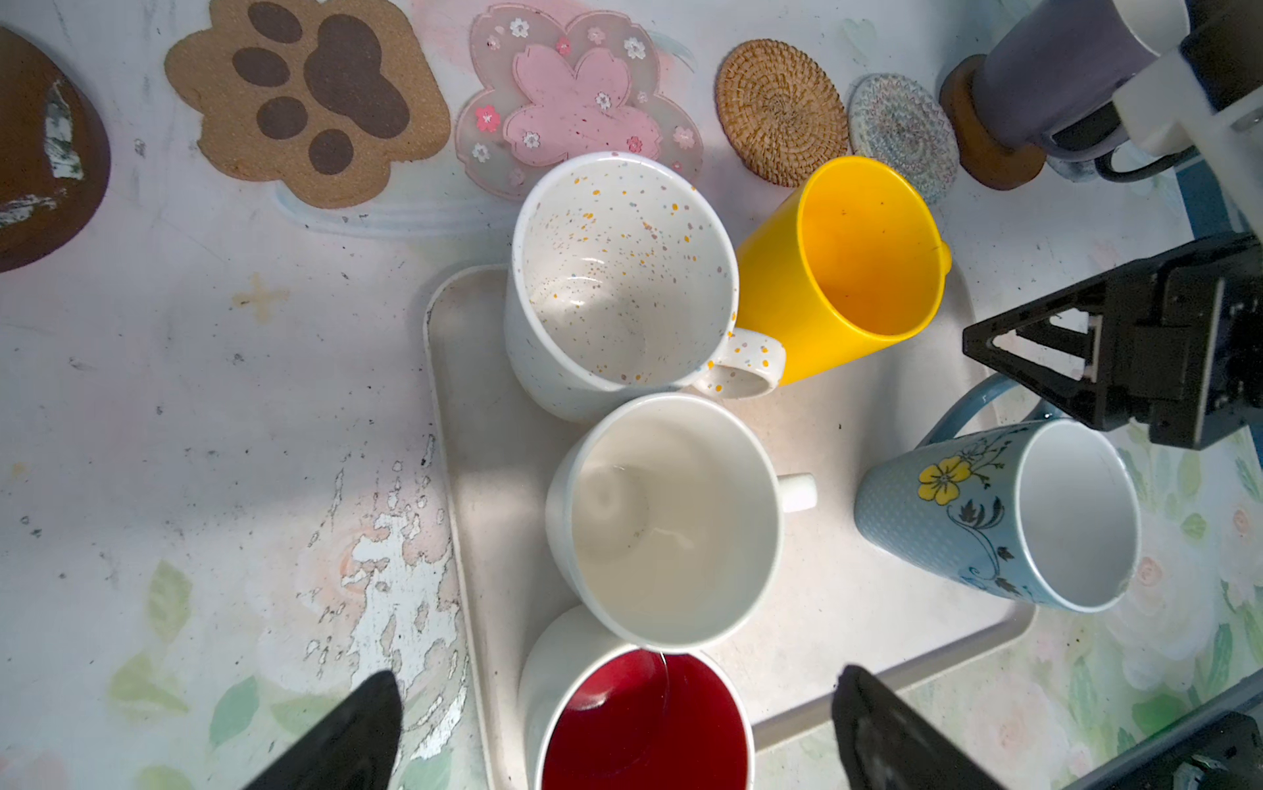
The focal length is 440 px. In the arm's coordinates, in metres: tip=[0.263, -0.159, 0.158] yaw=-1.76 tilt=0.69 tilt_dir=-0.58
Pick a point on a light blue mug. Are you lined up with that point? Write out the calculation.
Light blue mug: pixel (1006, 508)
Going straight down, the gripper lands at: (536, 568)
Error right in the picture ≈ 0.184 m
Error up in the picture ≈ 0.029 m
Picture right, in the arm's axes = (cos(yaw), sin(yaw)) = (cos(-1.76), sin(-1.76)) = (-0.188, -0.982)
Picture up, in the arm's axes = (-sin(yaw), cos(yaw)) = (0.982, -0.188)
Move = error right × picture right + error up × picture up = 0.184 × (-0.188, -0.982) + 0.029 × (0.982, -0.188) = (-0.006, -0.186) m
Goal = tip + move = (0.263, -0.159) + (-0.006, -0.186) = (0.257, -0.345) m
Distance to move = √((-0.006)² + (-0.186)²) = 0.186 m
Lined up (within 0.02 m)? 0.186 ≥ 0.02, so no
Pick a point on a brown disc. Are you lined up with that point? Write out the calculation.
Brown disc: pixel (783, 113)
Going straight down, the gripper lands at: (536, 568)
Error right in the picture ≈ 0.166 m
Error up in the picture ≈ 0.286 m
Picture right, in the arm's axes = (cos(yaw), sin(yaw)) = (cos(-1.76), sin(-1.76)) = (-0.188, -0.982)
Picture up, in the arm's axes = (-sin(yaw), cos(yaw)) = (0.982, -0.188)
Move = error right × picture right + error up × picture up = 0.166 × (-0.188, -0.982) + 0.286 × (0.982, -0.188) = (0.250, -0.217) m
Goal = tip + move = (0.263, -0.159) + (0.250, -0.217) = (0.513, -0.376) m
Distance to move = √(0.250² + (-0.217)²) = 0.331 m
Lined up (within 0.02 m)? 0.331 ≥ 0.02, so no
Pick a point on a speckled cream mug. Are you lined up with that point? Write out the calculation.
Speckled cream mug: pixel (620, 300)
Going straight down, the gripper lands at: (536, 568)
Error right in the picture ≈ 0.042 m
Error up in the picture ≈ 0.137 m
Picture right, in the arm's axes = (cos(yaw), sin(yaw)) = (cos(-1.76), sin(-1.76)) = (-0.188, -0.982)
Picture up, in the arm's axes = (-sin(yaw), cos(yaw)) = (0.982, -0.188)
Move = error right × picture right + error up × picture up = 0.042 × (-0.188, -0.982) + 0.137 × (0.982, -0.188) = (0.127, -0.067) m
Goal = tip + move = (0.263, -0.159) + (0.127, -0.067) = (0.390, -0.226) m
Distance to move = √(0.127² + (-0.067)²) = 0.144 m
Lined up (within 0.02 m)? 0.144 ≥ 0.02, so no
